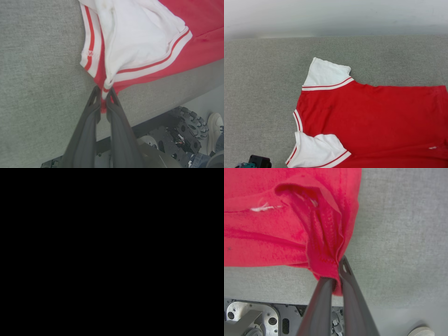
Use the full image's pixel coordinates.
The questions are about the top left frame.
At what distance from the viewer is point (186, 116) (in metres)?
0.48

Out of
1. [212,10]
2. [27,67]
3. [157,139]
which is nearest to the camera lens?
[27,67]

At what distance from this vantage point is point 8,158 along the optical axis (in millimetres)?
112

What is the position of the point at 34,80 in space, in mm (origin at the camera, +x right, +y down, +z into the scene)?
(-78, -3, 110)

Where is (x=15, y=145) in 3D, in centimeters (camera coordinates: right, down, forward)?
(-10.0, 6.4, 11.3)

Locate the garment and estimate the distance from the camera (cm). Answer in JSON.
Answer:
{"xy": [145, 41], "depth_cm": 12.8}

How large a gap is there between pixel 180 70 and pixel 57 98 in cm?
17.7

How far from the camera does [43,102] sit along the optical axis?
117 mm

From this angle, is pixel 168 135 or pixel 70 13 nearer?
pixel 70 13

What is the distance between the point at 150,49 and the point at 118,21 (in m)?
0.05

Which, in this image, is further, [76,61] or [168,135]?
[168,135]

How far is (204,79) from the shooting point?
23.7 cm

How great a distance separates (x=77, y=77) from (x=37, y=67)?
0.131ft

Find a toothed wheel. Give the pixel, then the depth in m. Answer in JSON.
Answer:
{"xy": [192, 121], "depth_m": 0.471}

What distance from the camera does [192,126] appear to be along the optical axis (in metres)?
0.47

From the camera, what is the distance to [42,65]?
0.11 metres

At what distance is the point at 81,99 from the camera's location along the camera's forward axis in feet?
0.44

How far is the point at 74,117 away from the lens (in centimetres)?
13.4

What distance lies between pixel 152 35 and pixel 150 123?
38.0 centimetres
